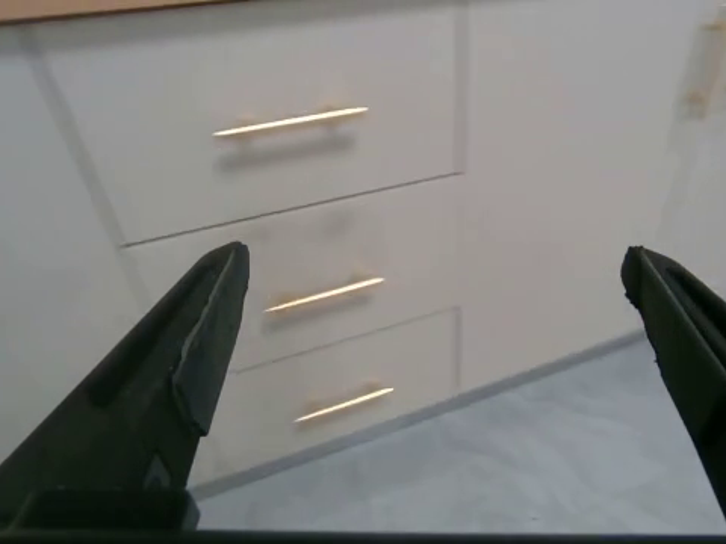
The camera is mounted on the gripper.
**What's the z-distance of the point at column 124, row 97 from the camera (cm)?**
47.9

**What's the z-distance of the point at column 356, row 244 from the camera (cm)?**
66.3

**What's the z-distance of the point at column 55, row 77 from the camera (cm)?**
45.3

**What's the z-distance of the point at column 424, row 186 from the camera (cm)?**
64.9

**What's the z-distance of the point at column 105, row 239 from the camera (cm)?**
54.8

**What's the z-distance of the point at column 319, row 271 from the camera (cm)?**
66.9

